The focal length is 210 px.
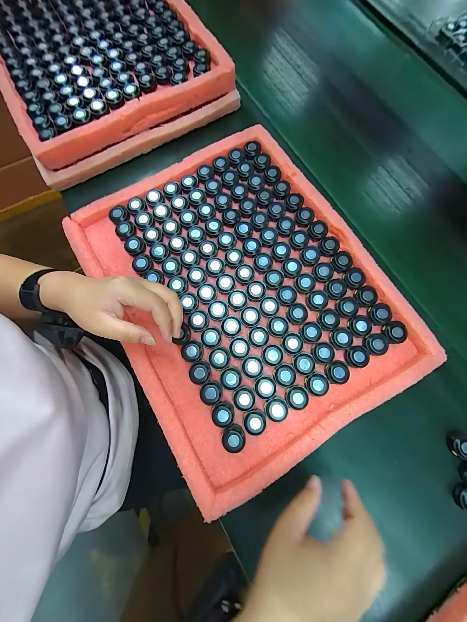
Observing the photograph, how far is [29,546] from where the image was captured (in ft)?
0.544

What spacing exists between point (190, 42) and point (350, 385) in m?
0.641

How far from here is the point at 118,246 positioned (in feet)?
1.118

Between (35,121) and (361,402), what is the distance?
665 mm

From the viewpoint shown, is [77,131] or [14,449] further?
[77,131]

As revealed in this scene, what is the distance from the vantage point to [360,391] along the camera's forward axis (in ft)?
0.939

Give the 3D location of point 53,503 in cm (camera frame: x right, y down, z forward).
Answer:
(-16.2, 17.3, 19.2)

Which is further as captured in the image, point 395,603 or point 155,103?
point 155,103

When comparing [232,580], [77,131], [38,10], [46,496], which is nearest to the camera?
[46,496]

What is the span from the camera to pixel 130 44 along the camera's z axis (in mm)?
394

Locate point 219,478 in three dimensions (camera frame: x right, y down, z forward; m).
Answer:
(-0.018, 0.210, 0.269)

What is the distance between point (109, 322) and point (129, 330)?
2.0 centimetres

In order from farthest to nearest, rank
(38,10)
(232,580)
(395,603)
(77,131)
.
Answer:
(38,10)
(77,131)
(395,603)
(232,580)

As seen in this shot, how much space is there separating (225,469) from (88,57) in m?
0.717

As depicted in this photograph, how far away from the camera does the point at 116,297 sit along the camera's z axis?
0.691 ft

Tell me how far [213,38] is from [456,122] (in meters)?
0.570

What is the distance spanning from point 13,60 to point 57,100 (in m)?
0.146

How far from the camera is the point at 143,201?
346mm

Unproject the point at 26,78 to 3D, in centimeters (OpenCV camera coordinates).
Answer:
(-36.5, -41.2, 37.9)

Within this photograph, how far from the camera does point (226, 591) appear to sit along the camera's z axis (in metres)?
0.213

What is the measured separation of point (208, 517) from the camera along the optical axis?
0.246 metres

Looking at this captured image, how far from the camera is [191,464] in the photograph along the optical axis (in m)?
0.257

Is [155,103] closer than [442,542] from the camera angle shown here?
No
